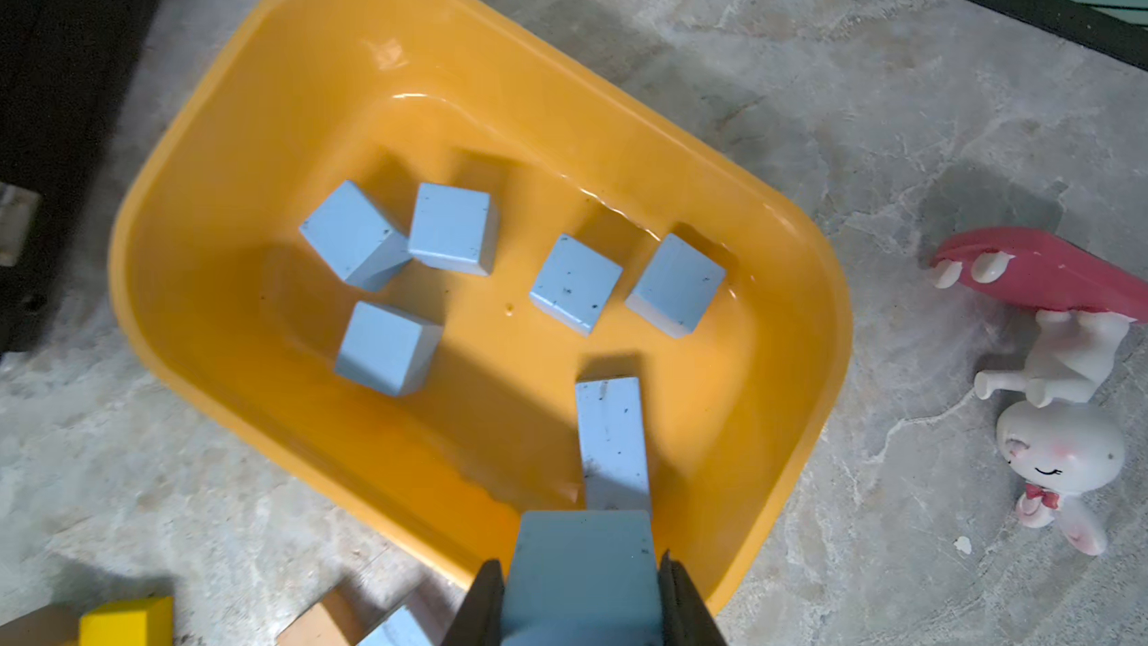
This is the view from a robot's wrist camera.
Does moving the toy rabbit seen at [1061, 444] leftward, as the camera sees it, eat into the gap between it and the blue block seen at [348, 232]? -> yes
Which is safer from a crop that removes the top part of the photo, the blue block seen at [348, 232] or the toy rabbit? -> the toy rabbit
If you cropped inward from the right edge of this photo, which would be cut off first, the blue block seen at [348, 232] or the toy rabbit? -> the toy rabbit
Would you need to subtract from the yellow tray seen at [375, 81]'s x-coordinate to reach the centre's x? -> no
If the yellow tray seen at [375, 81] and the blue block seen at [348, 232] were each packed in a box cut exactly to size, which box would the yellow tray seen at [375, 81] go into, the bigger box or the smaller box? -> the bigger box
